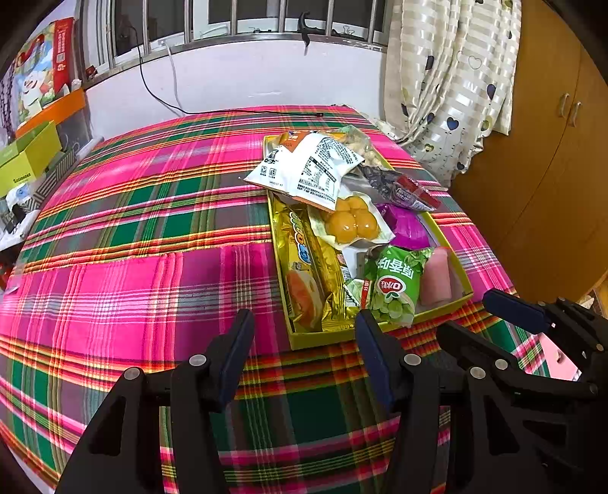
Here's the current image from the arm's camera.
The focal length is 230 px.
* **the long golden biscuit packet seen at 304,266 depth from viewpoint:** 7 in
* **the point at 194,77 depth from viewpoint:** 21 in
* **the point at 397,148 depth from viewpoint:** 15 in
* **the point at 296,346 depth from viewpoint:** 6 in
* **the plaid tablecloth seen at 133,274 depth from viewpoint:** 7 in
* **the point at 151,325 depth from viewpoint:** 6 in
